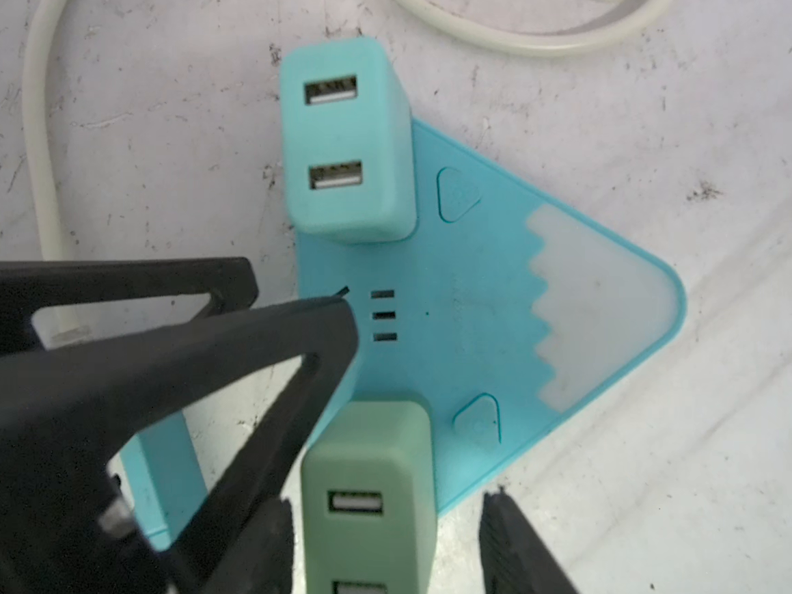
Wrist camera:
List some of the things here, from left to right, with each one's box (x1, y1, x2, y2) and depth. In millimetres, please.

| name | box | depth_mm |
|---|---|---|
| turquoise USB charger | [279, 38, 417, 243] | 102 |
| blue triangular plastic board | [297, 121, 685, 514] | 139 |

